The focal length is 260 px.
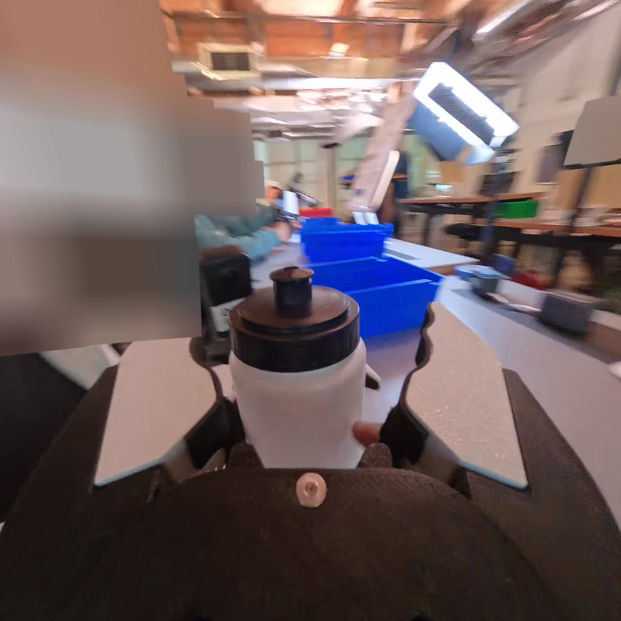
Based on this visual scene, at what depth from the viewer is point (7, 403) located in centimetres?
17.9

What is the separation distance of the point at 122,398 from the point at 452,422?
0.290 feet

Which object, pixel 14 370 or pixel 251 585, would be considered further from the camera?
pixel 14 370

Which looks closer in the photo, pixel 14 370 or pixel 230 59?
pixel 14 370

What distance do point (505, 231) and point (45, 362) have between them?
250.0cm

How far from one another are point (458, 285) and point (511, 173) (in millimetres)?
3089

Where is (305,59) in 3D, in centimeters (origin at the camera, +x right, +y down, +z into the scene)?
(-6.8, -366.4, 380.1)

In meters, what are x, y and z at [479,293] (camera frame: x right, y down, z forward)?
(0.413, -0.042, 0.637)

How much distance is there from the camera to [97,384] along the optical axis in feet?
0.249

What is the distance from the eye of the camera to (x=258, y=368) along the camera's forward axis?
0.383ft

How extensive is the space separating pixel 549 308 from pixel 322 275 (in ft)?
1.468

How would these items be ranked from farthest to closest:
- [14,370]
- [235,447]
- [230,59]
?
[230,59]
[14,370]
[235,447]

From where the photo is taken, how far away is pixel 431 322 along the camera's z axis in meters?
0.105

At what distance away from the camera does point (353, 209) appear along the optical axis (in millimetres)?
1192

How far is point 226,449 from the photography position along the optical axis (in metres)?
0.073

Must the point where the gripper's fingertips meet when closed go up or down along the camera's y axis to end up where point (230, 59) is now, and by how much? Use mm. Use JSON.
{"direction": "up", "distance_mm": 3437}

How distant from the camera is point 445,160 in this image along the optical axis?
254.1cm

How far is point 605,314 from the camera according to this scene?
519 mm

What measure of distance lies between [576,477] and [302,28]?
5684 millimetres

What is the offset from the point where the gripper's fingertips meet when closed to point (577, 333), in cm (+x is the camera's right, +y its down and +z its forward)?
(47.3, 5.0, 31.5)

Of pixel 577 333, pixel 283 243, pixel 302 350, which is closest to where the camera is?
pixel 302 350

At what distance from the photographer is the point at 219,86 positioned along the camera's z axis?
3837 millimetres

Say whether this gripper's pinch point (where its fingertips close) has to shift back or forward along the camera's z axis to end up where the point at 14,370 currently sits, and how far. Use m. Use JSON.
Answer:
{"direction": "forward", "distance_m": 0.048}

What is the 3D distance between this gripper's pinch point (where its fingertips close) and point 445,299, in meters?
0.594

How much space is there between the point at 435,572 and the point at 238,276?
223 millimetres

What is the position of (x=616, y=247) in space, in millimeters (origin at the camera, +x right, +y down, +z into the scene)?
(1537, -318, 1309)

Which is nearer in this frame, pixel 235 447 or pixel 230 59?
pixel 235 447
